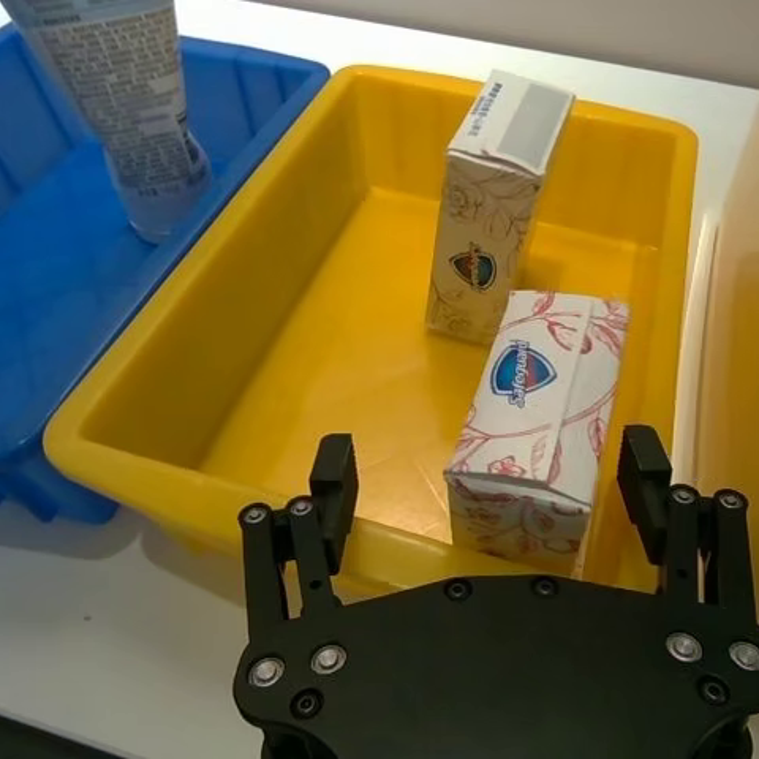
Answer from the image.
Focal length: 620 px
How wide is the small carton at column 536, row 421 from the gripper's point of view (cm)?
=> 3.2 cm
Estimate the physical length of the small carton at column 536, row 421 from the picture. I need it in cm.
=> 7.2 cm
